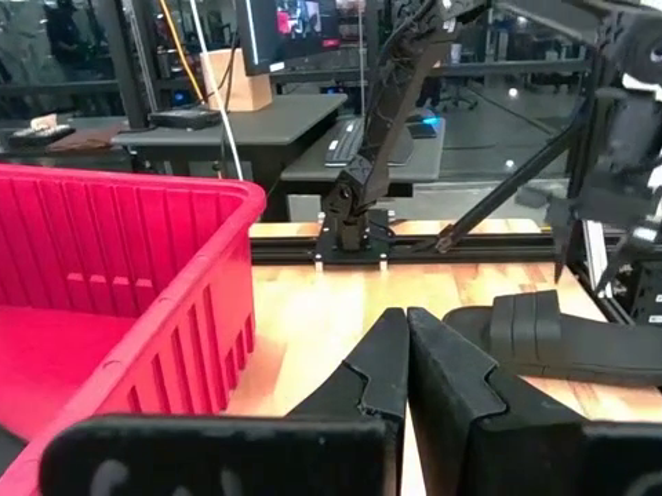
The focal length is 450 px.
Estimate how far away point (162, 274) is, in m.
0.58
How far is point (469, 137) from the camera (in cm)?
373.5
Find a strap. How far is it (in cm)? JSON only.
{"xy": [524, 318], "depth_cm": 50.6}
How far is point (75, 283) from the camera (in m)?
0.60
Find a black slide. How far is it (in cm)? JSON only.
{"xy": [542, 343], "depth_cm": 48.7}
